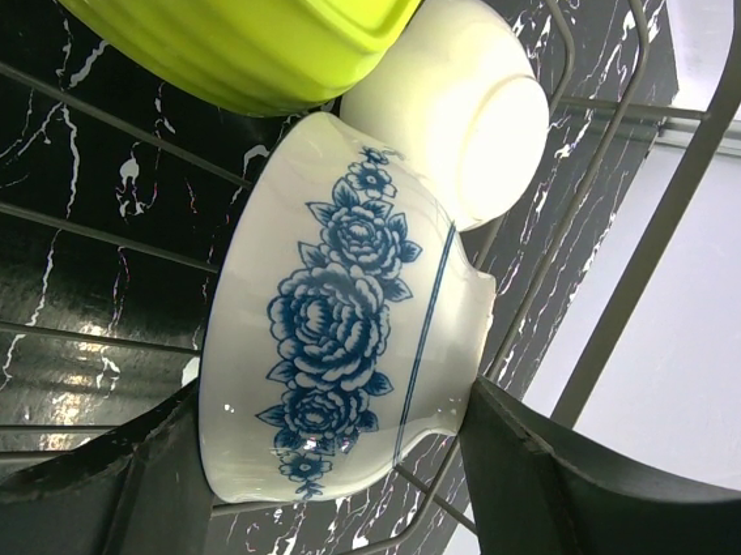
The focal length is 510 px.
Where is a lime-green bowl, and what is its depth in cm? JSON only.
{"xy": [256, 55], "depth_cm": 11.3}
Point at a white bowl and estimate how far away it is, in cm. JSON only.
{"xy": [349, 323], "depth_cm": 10.7}
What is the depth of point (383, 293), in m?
0.109
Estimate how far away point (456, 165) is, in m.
0.175
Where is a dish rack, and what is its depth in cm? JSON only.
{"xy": [739, 71], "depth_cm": 19.3}
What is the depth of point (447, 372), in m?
0.120
